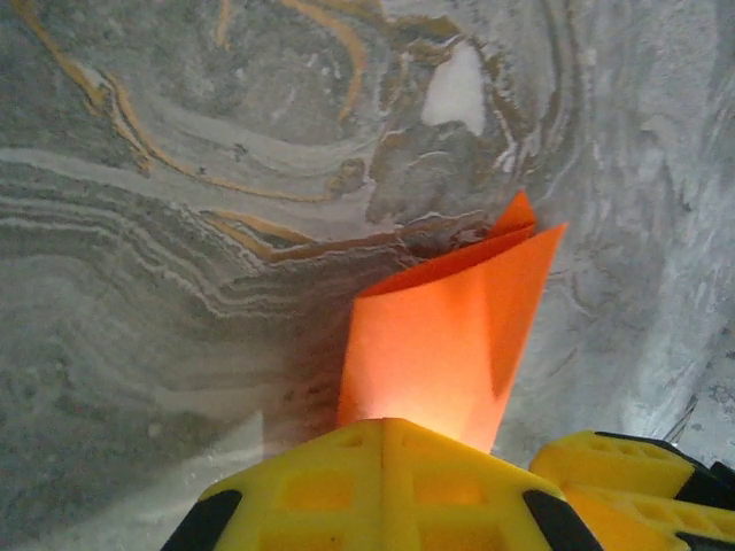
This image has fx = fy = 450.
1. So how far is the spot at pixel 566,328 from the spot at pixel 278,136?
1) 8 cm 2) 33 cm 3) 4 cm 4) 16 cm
4
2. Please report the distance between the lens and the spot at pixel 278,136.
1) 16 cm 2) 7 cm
2
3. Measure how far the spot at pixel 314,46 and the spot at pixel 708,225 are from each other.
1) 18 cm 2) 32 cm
2
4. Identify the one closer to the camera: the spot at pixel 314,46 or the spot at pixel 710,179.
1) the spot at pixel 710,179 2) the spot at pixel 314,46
2
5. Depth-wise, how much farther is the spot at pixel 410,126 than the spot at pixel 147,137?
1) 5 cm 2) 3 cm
2
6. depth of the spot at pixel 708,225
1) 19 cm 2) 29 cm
2
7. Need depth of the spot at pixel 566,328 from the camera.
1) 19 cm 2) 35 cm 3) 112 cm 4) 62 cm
1
